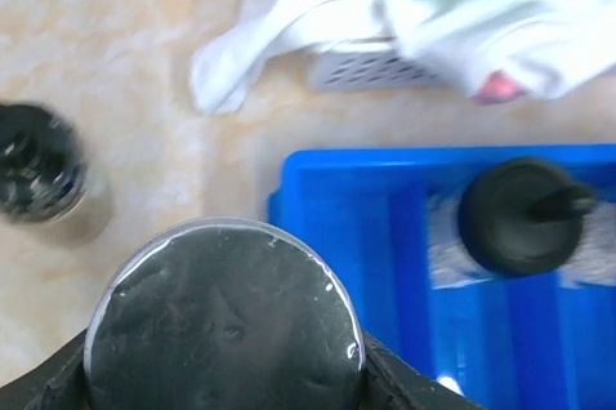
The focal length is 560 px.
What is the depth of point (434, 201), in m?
0.358
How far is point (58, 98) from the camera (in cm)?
38.8
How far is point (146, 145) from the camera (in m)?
0.390
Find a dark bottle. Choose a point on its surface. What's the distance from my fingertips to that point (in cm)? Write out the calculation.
Where the fingertips would meet: pixel (225, 337), depth ≈ 14.9 cm
Dark bottle: pixel (32, 179), depth ≈ 26.7 cm
Forward = object depth - fingertip depth = 26.7 - 14.9 = 11.8 cm
Right of the fingertips ≈ -9.2 cm
Down from the fingertips ≈ -6.0 cm
Distance = sqrt(forward^2 + right^2 + down^2) = sqrt(11.8^2 + (-9.2)^2 + (-6.0)^2) = 16.1 cm
